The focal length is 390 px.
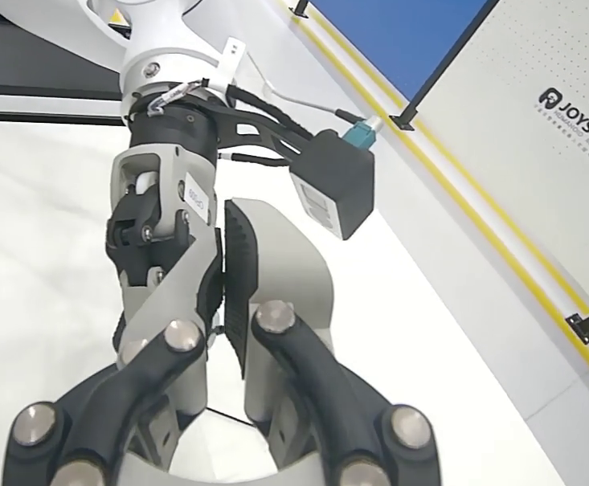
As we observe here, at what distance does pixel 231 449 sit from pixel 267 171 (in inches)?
14.76

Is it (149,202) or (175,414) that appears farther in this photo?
(149,202)

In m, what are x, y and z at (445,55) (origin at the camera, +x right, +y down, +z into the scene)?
(0.702, -0.861, 1.800)

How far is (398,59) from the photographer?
196.5 cm

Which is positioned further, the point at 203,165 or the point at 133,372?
the point at 203,165

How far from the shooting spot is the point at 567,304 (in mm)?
1735

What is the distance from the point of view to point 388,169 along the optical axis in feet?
6.092

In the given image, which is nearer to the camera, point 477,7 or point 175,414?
point 175,414

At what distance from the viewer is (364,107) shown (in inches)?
81.65

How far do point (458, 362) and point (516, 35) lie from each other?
158.1cm

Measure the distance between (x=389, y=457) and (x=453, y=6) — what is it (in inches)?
82.99

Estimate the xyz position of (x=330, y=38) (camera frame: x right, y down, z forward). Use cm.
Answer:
(21.8, -120.8, 223.4)

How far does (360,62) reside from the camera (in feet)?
7.090

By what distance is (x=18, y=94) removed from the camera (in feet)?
2.182

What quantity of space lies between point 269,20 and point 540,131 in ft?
5.109

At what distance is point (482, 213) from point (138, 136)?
187.1 cm

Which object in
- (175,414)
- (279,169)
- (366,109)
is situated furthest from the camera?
(366,109)

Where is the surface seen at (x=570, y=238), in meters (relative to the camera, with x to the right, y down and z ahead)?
(1.099, -0.018, 1.670)

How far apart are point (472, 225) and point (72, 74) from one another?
1746mm

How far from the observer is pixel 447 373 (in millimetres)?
528

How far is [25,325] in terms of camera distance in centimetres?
31.8

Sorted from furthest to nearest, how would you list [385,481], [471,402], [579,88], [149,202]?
[579,88]
[471,402]
[149,202]
[385,481]

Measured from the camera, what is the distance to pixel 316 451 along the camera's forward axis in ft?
0.218
